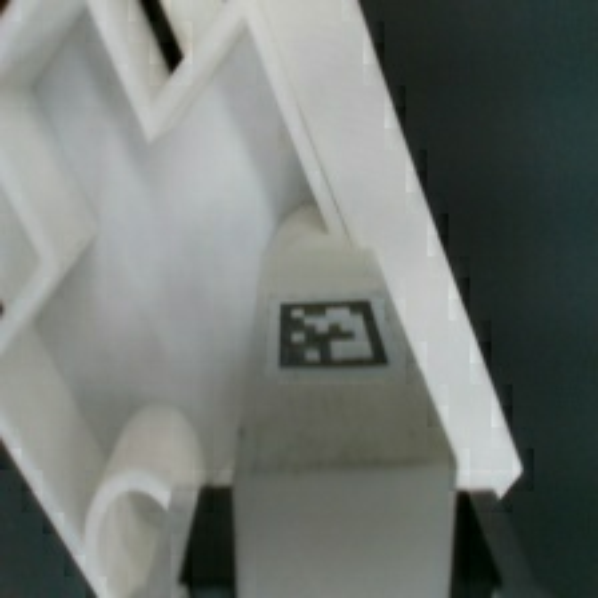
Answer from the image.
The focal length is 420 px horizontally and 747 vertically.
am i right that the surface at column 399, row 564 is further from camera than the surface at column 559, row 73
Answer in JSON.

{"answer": false}

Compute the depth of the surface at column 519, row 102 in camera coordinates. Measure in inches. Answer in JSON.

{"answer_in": 5.5}

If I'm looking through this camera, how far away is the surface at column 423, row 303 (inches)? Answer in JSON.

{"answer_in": 4.7}

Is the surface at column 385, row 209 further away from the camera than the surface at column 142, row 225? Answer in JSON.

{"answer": false}

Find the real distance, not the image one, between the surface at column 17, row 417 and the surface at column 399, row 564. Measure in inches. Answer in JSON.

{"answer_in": 4.7}

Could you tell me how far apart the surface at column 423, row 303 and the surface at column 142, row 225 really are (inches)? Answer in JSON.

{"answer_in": 3.6}

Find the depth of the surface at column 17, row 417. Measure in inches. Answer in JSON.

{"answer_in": 5.0}

